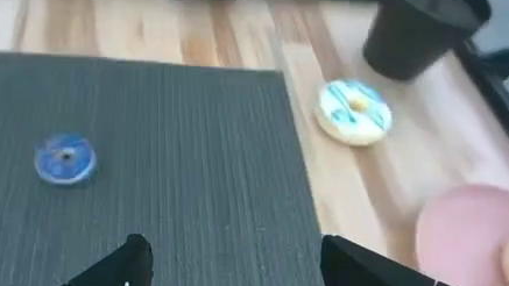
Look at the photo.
| the blue plate aperture needed | 5.2 cm |
| the pale mint donut located at x=359, y=128 grasp width | 7.9 cm |
| point-to-point distance the pale mint donut located at x=359, y=128–the blue plate located at x=64, y=157 | 29.2 cm |
